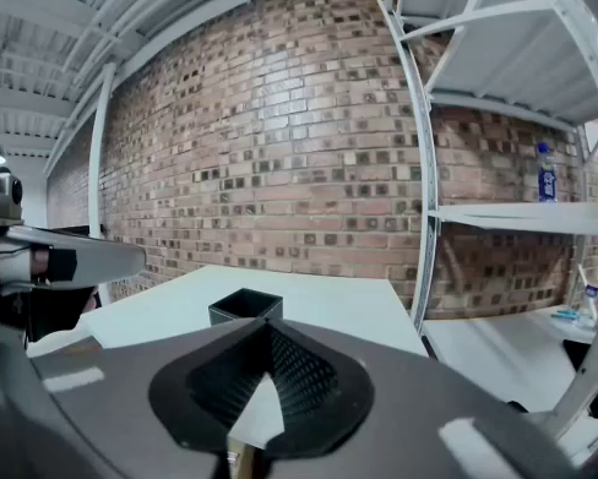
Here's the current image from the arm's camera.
pen holder visible? Yes or no?

Yes.

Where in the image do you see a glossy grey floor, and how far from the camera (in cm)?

I can't see the glossy grey floor here.

I want to know how far point (396, 85) is from the camera. Give it in cm. Tell me briefly.

Approximately 57.2 centimeters.

